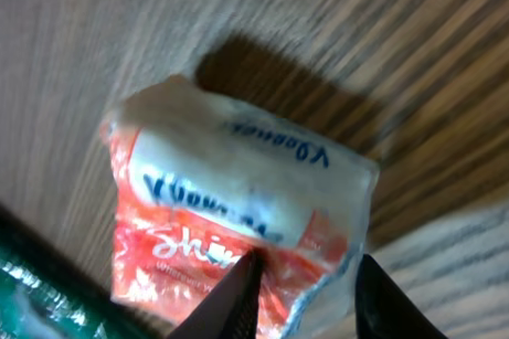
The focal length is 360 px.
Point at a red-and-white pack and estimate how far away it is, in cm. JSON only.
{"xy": [236, 183], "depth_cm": 7.8}
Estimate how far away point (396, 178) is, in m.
0.086
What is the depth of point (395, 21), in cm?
6.8
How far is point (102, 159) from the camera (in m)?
0.126
